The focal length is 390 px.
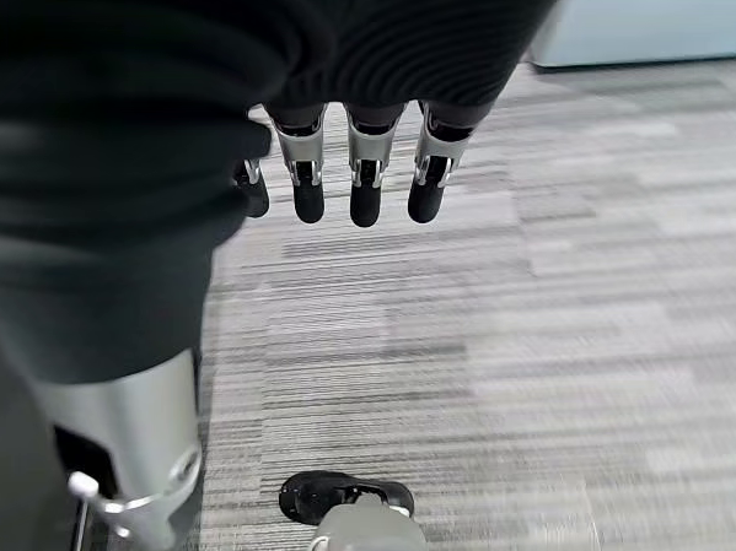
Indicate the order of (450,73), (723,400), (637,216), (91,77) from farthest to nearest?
(637,216) > (723,400) > (450,73) > (91,77)

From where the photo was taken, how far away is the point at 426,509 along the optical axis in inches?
20.97

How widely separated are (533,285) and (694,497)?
359 millimetres

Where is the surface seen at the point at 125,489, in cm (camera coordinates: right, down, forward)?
(-3.8, 3.3, 5.6)

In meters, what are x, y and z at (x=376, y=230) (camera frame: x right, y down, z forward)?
(0.015, -0.086, 0.731)

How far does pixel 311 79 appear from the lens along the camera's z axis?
8.4 centimetres

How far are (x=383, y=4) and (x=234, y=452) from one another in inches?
24.96

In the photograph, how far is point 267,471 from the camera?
22.03 inches

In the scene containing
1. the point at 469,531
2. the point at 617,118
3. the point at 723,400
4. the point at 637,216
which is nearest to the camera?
the point at 469,531

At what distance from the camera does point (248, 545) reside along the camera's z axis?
520 mm

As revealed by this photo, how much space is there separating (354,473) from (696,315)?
59.1cm

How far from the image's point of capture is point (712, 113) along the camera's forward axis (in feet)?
2.69

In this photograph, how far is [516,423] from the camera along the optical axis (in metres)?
0.58

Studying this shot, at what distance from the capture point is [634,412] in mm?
585

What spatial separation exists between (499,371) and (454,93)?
581mm

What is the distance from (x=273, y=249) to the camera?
28.44 inches

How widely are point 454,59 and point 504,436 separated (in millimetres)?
594

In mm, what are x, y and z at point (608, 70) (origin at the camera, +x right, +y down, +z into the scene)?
(506, -432, 875)

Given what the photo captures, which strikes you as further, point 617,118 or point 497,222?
point 617,118

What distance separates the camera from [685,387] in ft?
1.97

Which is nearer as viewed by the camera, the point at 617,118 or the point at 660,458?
the point at 660,458

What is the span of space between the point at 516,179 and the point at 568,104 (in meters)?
0.22

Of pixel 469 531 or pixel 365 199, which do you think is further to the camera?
pixel 469 531
